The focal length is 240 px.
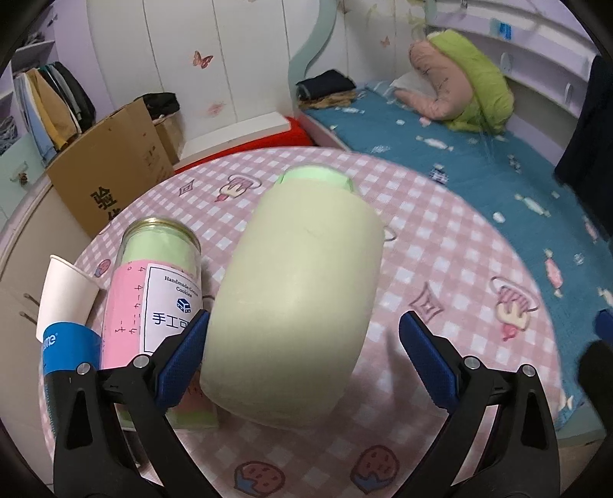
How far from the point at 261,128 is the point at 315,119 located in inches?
12.00

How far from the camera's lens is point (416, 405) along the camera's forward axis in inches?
4.06

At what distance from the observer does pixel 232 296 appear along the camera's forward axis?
0.289 ft

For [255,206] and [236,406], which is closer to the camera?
[236,406]

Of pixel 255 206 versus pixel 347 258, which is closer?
pixel 347 258

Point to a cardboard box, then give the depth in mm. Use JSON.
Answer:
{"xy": [111, 169], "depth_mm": 610}

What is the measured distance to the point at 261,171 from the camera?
0.894ft

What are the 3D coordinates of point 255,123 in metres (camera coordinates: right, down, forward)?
(-0.305, -0.723, 1.231)

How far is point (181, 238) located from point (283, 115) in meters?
1.532

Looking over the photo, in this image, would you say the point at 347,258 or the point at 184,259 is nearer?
the point at 347,258

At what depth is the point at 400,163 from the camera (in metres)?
0.752

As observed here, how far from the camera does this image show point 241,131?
46.69 inches

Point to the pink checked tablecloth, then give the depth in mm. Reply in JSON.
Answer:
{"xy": [440, 244], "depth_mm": 173}

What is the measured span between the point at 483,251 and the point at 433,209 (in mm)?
63

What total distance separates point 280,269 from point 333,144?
3.375ft

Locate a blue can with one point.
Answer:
(73,353)

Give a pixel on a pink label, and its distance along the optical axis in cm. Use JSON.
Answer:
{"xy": [153, 291], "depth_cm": 10.7}

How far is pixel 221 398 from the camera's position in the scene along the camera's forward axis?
0.075 metres

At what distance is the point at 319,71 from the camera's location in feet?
4.005

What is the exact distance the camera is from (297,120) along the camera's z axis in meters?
1.347

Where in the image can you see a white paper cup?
[65,295]

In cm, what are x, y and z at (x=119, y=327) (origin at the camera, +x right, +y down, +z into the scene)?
(-9.4, 4.1, 8.5)

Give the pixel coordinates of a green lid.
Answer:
[317,175]
